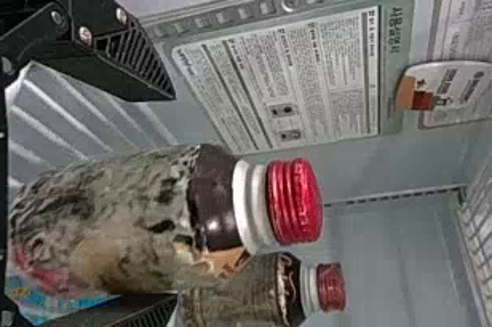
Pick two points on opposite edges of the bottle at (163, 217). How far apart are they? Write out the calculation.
True span ≈ 5.9 cm
Endpoints: (156, 150), (172, 290)
Span in pixels = √((172 − 156)² + (290 − 150)²) = 141 px
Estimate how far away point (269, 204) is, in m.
0.141
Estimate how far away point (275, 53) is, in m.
0.238
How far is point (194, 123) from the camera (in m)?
0.299
